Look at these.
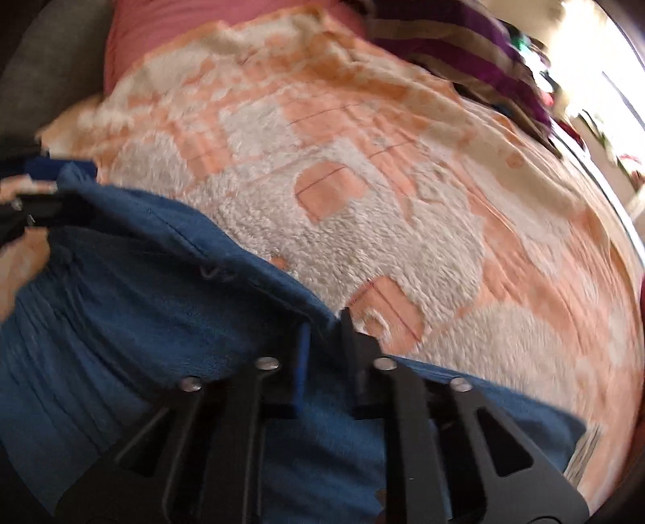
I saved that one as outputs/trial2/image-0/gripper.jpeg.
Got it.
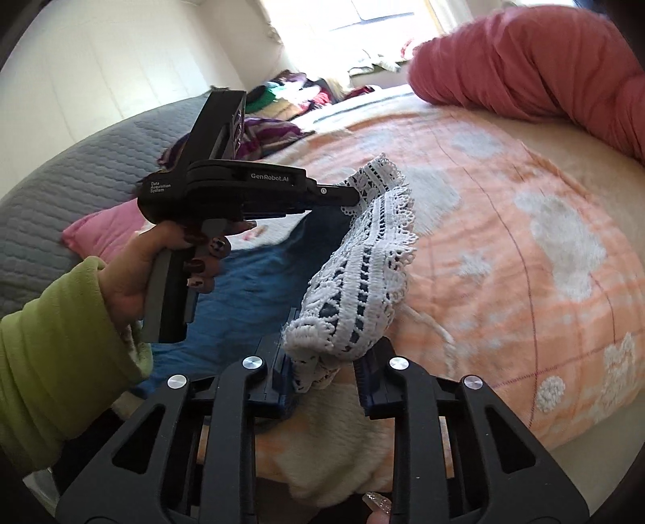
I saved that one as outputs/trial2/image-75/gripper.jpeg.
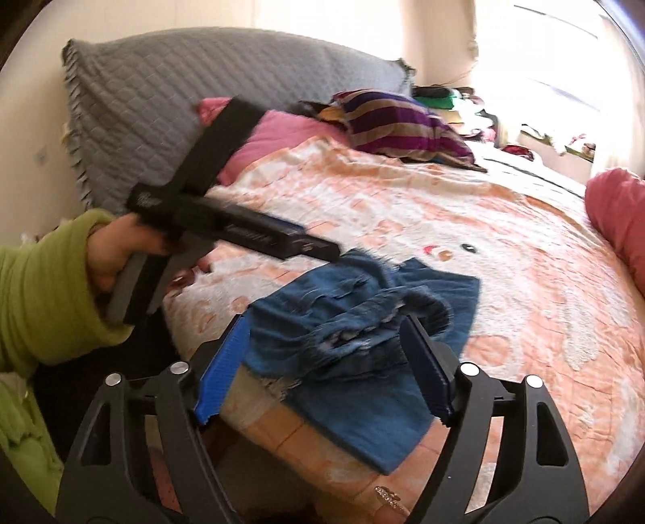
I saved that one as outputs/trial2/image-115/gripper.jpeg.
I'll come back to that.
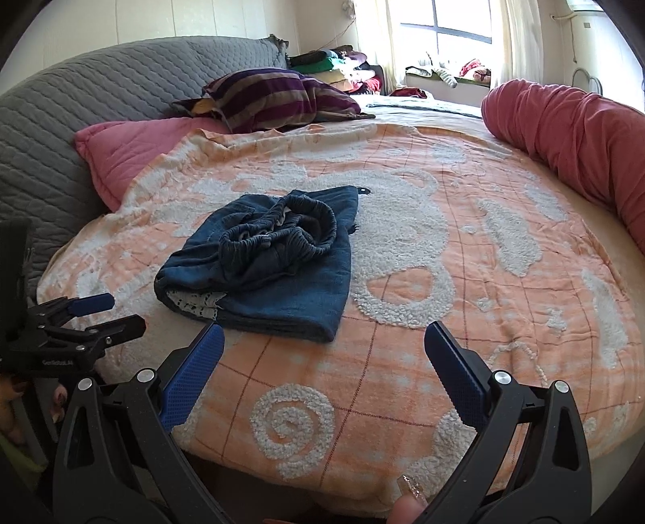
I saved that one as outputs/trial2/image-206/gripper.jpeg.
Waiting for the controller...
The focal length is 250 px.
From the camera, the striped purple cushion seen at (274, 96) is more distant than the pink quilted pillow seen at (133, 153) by 19.6 cm.
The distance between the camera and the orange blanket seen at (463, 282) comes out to 22.3 cm.
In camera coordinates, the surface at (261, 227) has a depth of 22.4 cm.
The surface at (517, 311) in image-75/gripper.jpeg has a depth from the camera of 12.3 cm.
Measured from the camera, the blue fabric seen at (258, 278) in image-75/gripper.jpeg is 26.8 cm away.
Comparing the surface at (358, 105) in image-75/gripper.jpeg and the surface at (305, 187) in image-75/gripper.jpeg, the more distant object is the surface at (358, 105) in image-75/gripper.jpeg.
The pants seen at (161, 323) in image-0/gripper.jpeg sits 10.6 cm from the camera.
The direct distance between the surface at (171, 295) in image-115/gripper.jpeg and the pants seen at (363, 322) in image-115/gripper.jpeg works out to 26.6 cm.
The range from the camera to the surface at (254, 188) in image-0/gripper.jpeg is 16.7 cm.
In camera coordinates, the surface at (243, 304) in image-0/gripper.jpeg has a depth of 12.0 cm.
